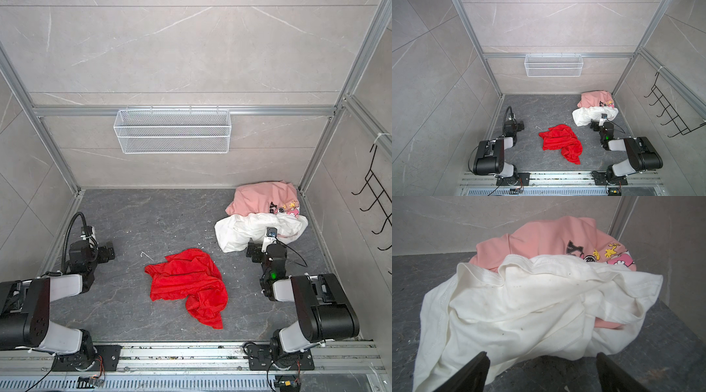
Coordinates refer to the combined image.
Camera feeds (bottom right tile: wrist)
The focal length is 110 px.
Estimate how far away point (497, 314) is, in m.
0.130
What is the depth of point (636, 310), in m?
0.141
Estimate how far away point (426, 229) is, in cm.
36.7
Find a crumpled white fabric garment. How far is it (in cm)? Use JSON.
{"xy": [528, 306], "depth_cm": 12.8}
